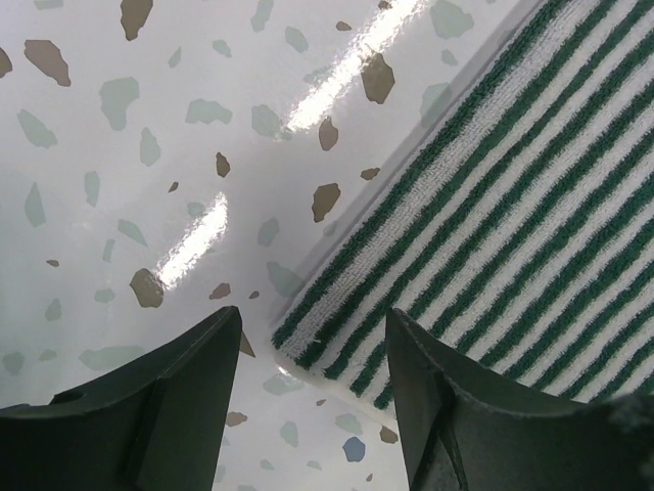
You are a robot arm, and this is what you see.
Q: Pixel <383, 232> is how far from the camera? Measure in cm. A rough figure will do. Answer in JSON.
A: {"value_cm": 19}
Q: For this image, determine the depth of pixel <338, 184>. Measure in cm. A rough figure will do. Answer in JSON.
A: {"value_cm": 18}
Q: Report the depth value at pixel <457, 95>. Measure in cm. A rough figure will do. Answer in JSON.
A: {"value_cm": 18}
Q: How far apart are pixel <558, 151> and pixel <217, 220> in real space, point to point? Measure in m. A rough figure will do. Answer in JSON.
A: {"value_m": 0.16}
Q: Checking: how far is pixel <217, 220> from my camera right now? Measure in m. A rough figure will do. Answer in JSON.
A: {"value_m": 0.18}
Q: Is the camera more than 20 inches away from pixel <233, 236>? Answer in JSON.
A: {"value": false}
